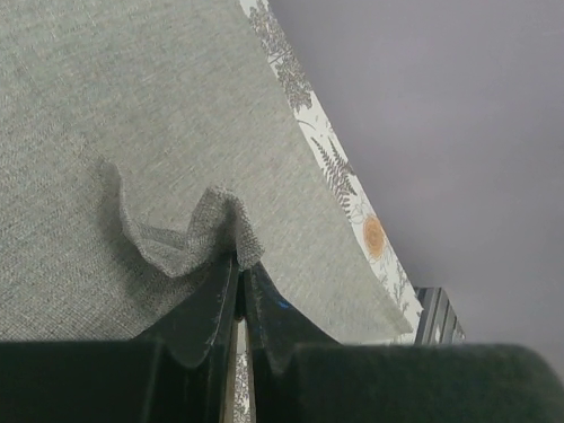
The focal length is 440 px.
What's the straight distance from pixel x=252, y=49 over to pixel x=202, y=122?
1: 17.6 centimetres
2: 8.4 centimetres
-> 2
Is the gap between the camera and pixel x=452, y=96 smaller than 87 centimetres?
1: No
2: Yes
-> 2
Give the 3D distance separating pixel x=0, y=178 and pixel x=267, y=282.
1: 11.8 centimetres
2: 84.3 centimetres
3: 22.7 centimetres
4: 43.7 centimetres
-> 1
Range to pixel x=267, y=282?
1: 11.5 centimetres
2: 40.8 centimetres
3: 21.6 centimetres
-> 1
